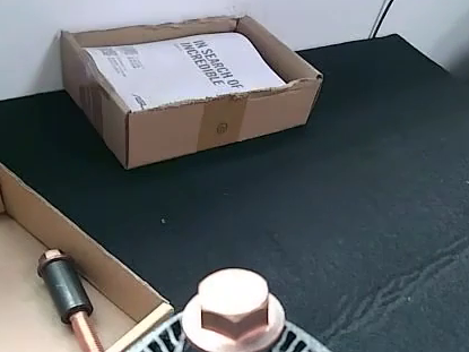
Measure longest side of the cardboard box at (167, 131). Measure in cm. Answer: 20.6 cm.
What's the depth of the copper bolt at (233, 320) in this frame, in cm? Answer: 11.0 cm.
